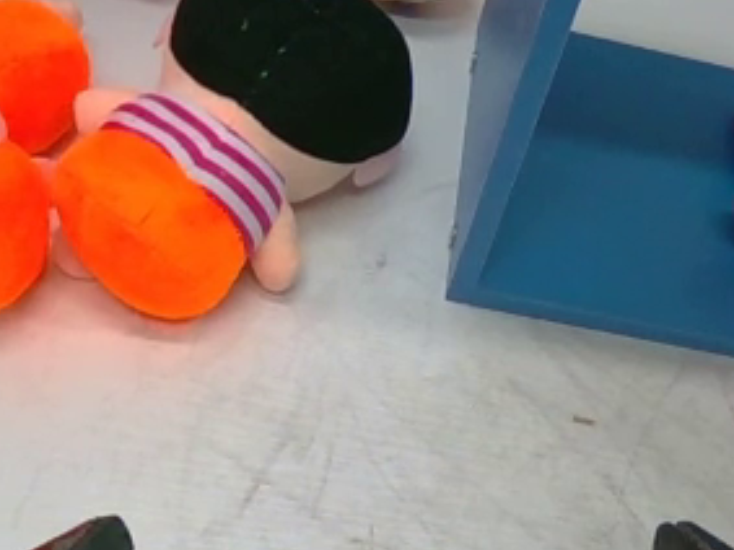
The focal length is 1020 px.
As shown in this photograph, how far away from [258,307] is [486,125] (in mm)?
131

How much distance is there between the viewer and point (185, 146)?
1.418 feet

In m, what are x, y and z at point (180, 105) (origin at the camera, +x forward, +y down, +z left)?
(0.450, -0.070, 0.078)

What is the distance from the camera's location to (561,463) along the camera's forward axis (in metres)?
0.45

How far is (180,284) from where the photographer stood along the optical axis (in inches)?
17.13

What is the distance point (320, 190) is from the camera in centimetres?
49.0

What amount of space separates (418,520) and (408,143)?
0.21m

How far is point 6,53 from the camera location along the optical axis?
1.522 ft

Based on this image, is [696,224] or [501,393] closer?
[501,393]

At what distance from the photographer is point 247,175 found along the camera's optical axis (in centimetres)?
44.2

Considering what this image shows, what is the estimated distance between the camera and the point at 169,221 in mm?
421

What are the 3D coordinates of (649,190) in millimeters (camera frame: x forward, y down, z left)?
(537, -44, -148)

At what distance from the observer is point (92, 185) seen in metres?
0.42

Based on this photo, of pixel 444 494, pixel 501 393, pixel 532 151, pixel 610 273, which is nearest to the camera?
pixel 444 494

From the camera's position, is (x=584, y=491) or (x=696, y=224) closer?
(x=584, y=491)

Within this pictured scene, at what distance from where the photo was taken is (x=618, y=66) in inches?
23.30

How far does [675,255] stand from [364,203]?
0.520ft

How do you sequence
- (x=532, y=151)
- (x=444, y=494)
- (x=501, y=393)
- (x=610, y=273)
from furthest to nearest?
(x=532, y=151) → (x=610, y=273) → (x=501, y=393) → (x=444, y=494)

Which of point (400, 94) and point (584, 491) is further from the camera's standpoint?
point (400, 94)

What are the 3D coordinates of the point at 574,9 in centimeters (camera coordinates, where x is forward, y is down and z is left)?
(35.6, -8.9, -7.1)

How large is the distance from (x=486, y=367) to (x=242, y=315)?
11.4 cm

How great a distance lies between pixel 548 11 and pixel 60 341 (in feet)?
0.81

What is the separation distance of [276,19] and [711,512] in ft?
0.94
